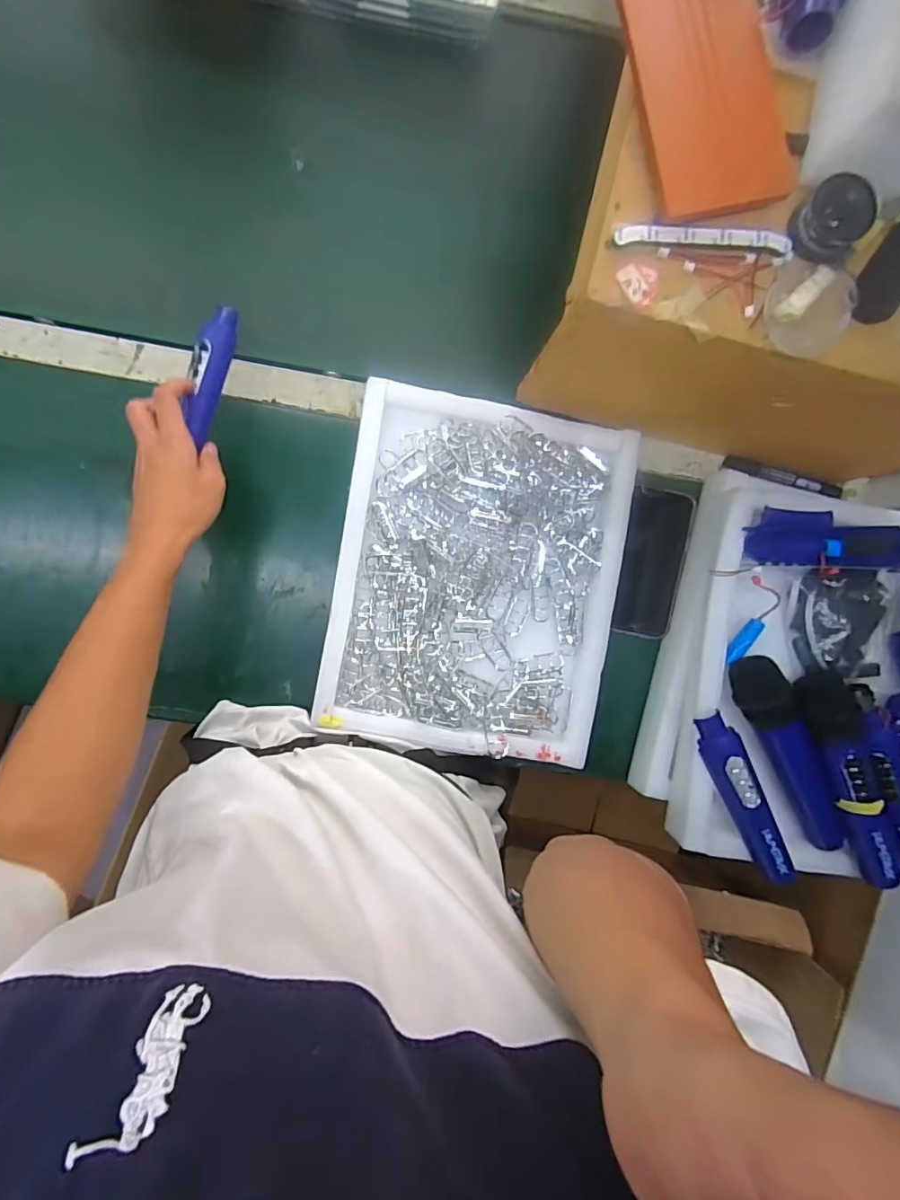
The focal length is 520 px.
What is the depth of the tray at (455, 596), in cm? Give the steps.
Opposite edges: (504, 404), (445, 751)
Actual span ≈ 36.7 cm
Span in the image = √((504 − 445)² + (751 − 404)²) = 352 px
Distance from the camera = focal length × actual span ÷ span in the image = 520 × 36.7 ÷ 352 = 54.2 cm
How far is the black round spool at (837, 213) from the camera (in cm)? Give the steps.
Opposite edges: (865, 179), (802, 259)
Actual span ≈ 6.8 cm
Span in the image = √((865 − 802)² + (259 − 179)²) = 102 px
Distance from the camera = focal length × actual span ÷ span in the image = 520 × 6.8 ÷ 102 = 34.7 cm
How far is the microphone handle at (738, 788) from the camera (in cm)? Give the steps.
Opposite edges: (706, 717), (784, 884)
Actual span ≈ 17.3 cm
Span in the image = √((784 − 706)² + (884 − 717)²) = 184 px
Distance from the camera = focal length × actual span ÷ span in the image = 520 × 17.3 ÷ 184 = 48.9 cm
